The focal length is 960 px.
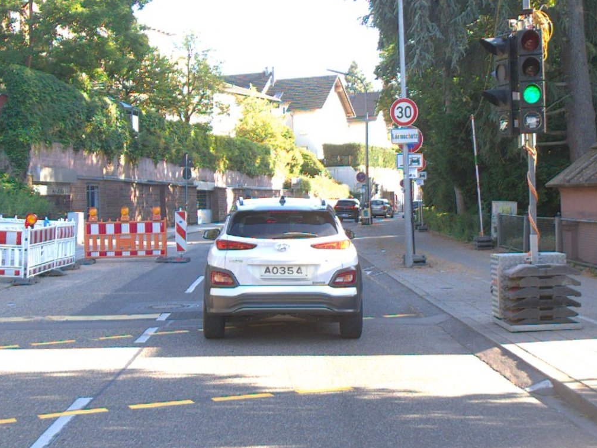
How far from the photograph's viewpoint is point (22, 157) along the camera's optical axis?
1395 inches

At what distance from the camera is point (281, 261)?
396 inches

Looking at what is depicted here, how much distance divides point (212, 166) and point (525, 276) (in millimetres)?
55903

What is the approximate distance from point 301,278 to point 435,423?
11.3ft

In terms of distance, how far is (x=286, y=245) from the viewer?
10.1 metres

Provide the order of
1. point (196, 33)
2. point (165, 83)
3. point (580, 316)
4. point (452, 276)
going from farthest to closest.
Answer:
point (196, 33) > point (165, 83) > point (452, 276) > point (580, 316)

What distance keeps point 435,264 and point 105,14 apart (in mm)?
24334

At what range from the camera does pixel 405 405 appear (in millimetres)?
7382

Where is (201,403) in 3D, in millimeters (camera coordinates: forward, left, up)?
(7435, 751, -1329)

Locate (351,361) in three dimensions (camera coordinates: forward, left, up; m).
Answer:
(9.65, -0.53, -1.31)

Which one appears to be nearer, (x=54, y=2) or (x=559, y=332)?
(x=559, y=332)

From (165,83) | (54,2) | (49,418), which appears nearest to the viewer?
(49,418)

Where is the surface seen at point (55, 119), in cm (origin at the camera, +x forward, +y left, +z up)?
(3764, 959, 393)

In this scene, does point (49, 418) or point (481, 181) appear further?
point (481, 181)

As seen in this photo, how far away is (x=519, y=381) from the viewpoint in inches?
329

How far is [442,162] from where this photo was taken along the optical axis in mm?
31935

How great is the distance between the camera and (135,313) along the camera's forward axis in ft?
45.5

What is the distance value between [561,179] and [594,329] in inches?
487

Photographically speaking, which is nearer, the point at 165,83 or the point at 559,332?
the point at 559,332

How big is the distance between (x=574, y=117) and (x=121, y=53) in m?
27.8

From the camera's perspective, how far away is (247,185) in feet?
247

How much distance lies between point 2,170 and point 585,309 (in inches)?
1101

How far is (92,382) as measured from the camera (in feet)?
27.9
